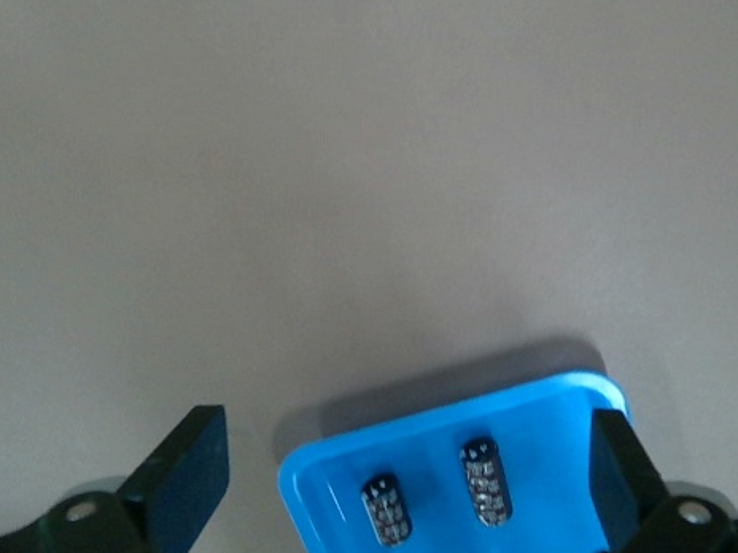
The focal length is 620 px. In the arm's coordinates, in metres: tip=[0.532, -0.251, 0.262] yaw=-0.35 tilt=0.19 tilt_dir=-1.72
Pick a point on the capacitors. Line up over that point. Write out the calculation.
Capacitors: pixel (385, 507)
Going straight down, the gripper lands at: (416, 194)
Offset right in the image ≈ -0.031 m
Offset up in the image ≈ -0.235 m
Image right, in the arm's axes = (cos(yaw), sin(yaw)) = (cos(-0.35), sin(-0.35)) = (0.939, -0.343)
Image up, in the arm's axes = (-sin(yaw), cos(yaw)) = (0.343, 0.939)
Move = offset right × image right + offset up × image up = -0.031 × (0.939, -0.343) + (-0.235) × (0.343, 0.939) = (-0.110, -0.210) m
Goal = tip + move = (0.532, -0.251) + (-0.110, -0.210) = (0.422, -0.461) m
Distance to move = √((-0.110)² + (-0.210)²) = 0.237 m
Lined up already (within 0.02 m)? 0.237 ≥ 0.02, so no
